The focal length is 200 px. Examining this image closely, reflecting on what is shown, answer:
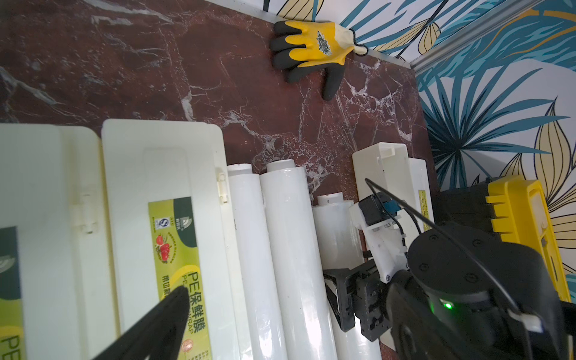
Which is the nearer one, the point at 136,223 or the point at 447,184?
the point at 136,223

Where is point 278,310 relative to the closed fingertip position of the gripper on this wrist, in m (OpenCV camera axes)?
(-0.011, 0.095, 0.144)

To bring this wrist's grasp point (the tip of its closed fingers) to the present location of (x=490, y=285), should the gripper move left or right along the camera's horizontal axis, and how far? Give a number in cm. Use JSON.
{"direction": "right", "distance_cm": 13.4}

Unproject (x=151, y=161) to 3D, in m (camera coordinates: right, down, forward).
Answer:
(-0.105, -0.013, 0.157)

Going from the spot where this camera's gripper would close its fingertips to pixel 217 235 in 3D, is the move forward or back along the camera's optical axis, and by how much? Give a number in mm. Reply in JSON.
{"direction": "forward", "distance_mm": 80}

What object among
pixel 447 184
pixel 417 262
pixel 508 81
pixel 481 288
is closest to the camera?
pixel 481 288

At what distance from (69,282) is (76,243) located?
2.2 centimetres

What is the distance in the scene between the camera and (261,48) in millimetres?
337

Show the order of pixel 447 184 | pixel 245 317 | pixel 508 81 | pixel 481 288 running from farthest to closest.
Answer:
1. pixel 447 184
2. pixel 508 81
3. pixel 245 317
4. pixel 481 288

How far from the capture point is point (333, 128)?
0.397 m

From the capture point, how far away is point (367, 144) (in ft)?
1.460

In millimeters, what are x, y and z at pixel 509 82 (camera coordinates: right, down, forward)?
(550, -226, 498)

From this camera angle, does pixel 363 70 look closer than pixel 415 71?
Yes

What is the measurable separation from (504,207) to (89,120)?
0.673 metres

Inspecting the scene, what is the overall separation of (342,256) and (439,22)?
23.50 inches

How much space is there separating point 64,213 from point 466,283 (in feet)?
0.888

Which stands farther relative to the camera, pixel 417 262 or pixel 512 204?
pixel 512 204

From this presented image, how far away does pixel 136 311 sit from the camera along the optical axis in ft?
0.458

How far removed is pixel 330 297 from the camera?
27.3 centimetres

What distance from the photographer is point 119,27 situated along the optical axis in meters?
0.237

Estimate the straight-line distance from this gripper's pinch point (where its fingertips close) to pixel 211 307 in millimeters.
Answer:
104

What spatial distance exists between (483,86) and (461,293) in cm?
64.5

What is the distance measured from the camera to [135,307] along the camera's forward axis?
139 millimetres

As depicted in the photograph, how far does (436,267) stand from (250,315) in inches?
7.11

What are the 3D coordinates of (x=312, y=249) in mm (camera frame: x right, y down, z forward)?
(32, 85, 262)

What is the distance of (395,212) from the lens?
234 millimetres

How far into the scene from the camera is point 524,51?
0.474 meters
